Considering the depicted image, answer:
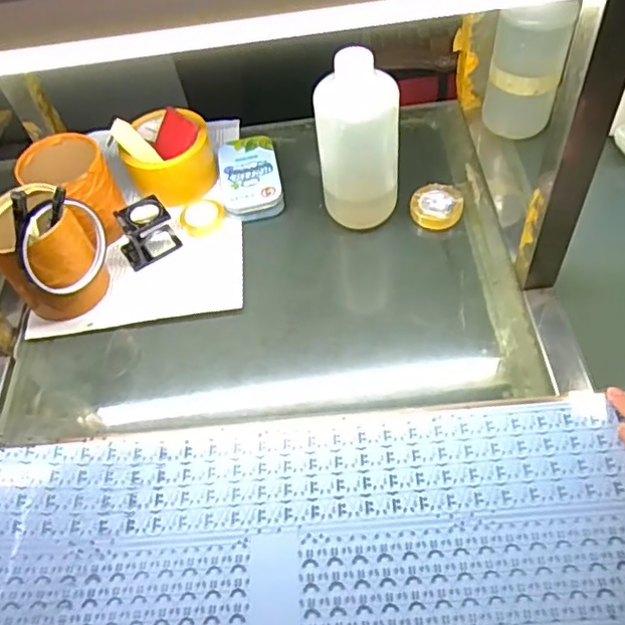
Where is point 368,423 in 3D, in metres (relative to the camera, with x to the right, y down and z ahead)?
(0.045, 0.090, 0.483)

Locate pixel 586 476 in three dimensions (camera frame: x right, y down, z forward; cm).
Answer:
(20.3, 12.2, 44.2)

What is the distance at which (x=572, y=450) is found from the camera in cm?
45.4

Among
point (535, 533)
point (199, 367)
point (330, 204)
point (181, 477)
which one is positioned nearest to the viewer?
point (535, 533)

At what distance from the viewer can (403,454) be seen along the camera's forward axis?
464 millimetres

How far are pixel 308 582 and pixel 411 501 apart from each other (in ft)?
0.306

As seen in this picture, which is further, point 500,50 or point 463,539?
point 500,50

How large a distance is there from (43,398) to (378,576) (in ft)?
1.092

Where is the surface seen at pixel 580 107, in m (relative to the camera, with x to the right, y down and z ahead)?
(0.174, -0.134, 0.389)

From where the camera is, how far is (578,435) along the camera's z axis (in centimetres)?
46.1

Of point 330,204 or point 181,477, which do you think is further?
point 330,204

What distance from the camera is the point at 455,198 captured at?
0.602m

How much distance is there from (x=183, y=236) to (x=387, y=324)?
0.776 feet

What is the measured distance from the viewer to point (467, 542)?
422mm

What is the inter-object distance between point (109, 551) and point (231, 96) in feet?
5.027

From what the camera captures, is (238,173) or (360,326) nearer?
(360,326)

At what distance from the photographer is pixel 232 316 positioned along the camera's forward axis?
0.565 meters

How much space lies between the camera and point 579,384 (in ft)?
1.598

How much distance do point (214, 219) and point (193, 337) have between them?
0.143 meters

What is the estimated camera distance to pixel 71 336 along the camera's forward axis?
578mm

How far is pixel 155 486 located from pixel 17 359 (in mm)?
205

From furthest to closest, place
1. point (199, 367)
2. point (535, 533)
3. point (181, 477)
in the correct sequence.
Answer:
point (199, 367), point (181, 477), point (535, 533)

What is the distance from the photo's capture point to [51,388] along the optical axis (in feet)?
1.791
